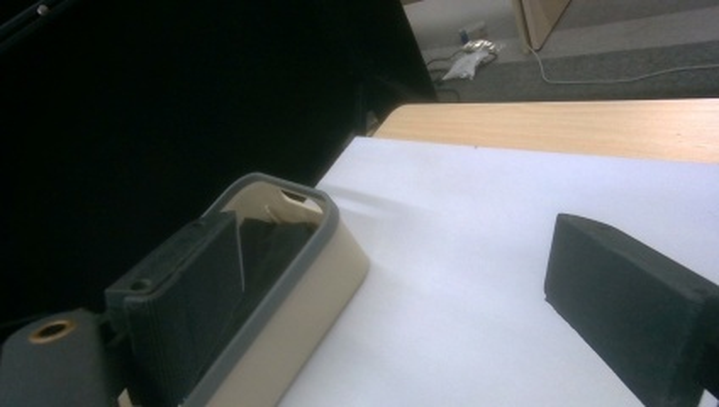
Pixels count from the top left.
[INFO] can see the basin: Yes.
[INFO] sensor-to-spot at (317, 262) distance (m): 0.31
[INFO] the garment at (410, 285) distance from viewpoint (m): Not in view.
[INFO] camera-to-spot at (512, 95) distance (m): 1.46
